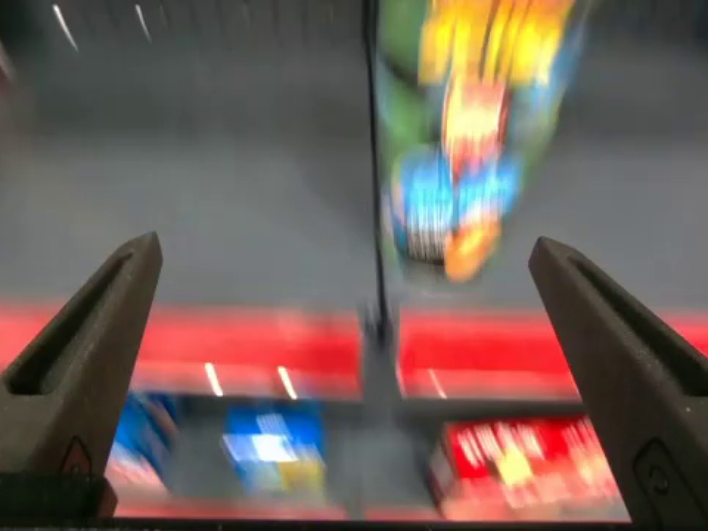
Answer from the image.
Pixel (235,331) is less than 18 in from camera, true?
Yes.

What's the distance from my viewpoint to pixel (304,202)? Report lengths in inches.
About 12.6 in.

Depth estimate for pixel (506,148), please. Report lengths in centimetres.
About 20.1 cm.

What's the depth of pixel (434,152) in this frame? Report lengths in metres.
About 0.204 m.

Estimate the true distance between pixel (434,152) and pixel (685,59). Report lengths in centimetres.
About 32.7 cm.

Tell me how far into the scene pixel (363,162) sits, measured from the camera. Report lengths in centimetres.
About 34.5 cm.

